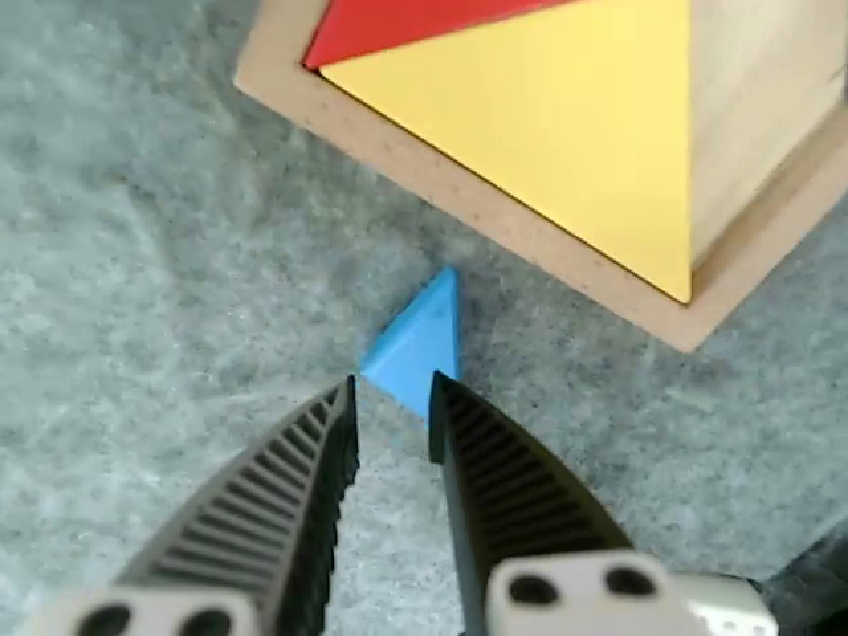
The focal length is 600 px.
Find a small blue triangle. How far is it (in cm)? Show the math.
Position in the image: (419, 345)
Opposite edges: (399, 315), (459, 365)
Size in pixels = sqrt((459 - 399)^2 + (365 - 315)^2) = 78 px
Real size: about 1.9 cm
Depth = focal length * real size / size in pixels = 600 * 1.9 / 78 = 14.6 cm
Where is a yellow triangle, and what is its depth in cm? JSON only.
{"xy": [561, 102], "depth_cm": 11.4}
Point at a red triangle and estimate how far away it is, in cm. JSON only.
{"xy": [358, 27], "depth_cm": 10.6}
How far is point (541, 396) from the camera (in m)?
0.16
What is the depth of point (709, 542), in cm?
19.6
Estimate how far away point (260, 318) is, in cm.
14.6
